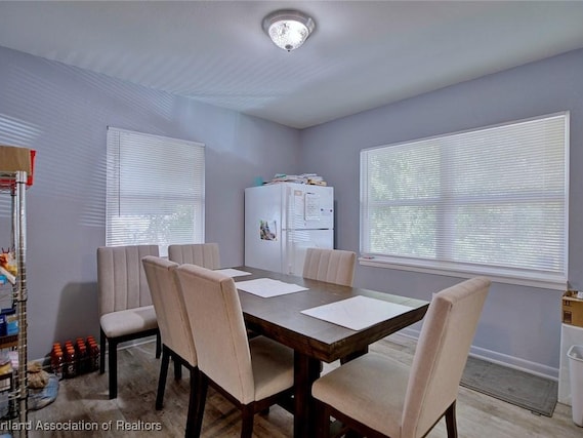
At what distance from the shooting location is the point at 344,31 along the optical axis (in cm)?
205

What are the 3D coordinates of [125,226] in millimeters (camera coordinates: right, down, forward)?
(-1514, 65, 2926)

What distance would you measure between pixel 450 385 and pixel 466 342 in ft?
0.61

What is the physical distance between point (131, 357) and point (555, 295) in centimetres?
343

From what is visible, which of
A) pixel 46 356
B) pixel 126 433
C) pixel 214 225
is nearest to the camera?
pixel 126 433

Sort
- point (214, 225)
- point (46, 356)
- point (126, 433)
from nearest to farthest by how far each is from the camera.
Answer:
point (126, 433) < point (46, 356) < point (214, 225)

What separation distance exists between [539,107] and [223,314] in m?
2.77

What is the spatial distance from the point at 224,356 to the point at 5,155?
1.21 meters

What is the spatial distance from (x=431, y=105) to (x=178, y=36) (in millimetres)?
2301

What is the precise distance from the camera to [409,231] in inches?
127

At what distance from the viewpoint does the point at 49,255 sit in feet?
8.36

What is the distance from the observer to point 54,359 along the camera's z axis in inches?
93.6

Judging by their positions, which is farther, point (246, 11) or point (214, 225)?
point (214, 225)

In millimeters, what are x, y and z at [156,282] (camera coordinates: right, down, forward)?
(-756, 356, 1788)

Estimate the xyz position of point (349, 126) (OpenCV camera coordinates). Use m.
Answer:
(0.71, -1.11, 3.76)

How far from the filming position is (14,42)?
2.30m

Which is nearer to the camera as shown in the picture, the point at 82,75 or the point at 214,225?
the point at 82,75

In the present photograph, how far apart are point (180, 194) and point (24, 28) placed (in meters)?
1.64

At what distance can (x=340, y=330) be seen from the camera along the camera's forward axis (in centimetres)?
128

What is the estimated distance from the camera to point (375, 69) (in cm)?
257

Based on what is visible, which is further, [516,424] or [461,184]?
[461,184]

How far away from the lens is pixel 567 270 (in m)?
2.25

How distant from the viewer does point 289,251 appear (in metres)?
3.32
